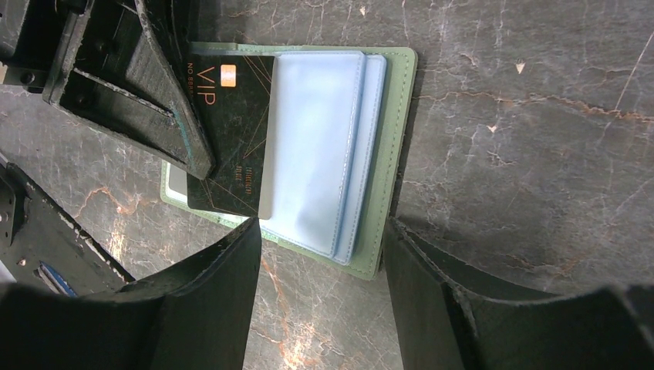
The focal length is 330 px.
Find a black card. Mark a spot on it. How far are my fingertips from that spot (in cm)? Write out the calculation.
Where the fingertips would meet: pixel (321, 223), depth ≈ 15.0 cm
Black card: pixel (230, 79), depth ≈ 17.4 cm
Ahead = object depth − fingertip depth = 17.4 − 15.0 = 2.4 cm
Right of the fingertips ≈ -4.8 cm
Down from the fingertips ≈ -7.3 cm
Distance = √(ahead² + right² + down²) = √(2.4² + (-4.8)² + (-7.3)²) = 9.1 cm
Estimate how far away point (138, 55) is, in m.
0.17
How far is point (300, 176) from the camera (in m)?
0.17
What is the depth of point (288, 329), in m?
0.19
